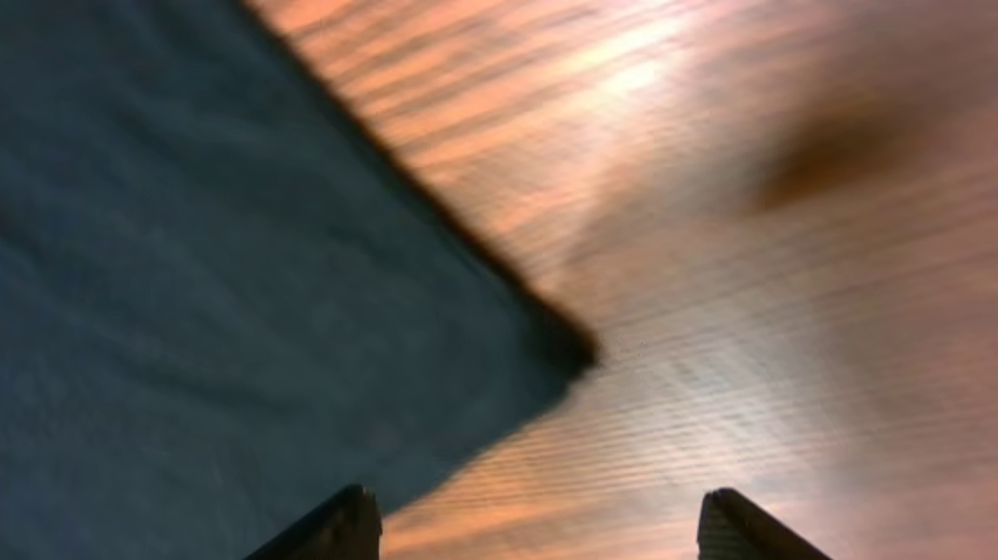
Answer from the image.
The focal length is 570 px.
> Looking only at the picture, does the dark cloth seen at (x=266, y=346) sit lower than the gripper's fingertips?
no
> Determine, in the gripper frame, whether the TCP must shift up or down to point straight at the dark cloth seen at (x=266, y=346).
down
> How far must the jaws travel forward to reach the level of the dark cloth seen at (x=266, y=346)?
103 mm
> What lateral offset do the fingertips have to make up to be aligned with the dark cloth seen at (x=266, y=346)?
left by 96 mm
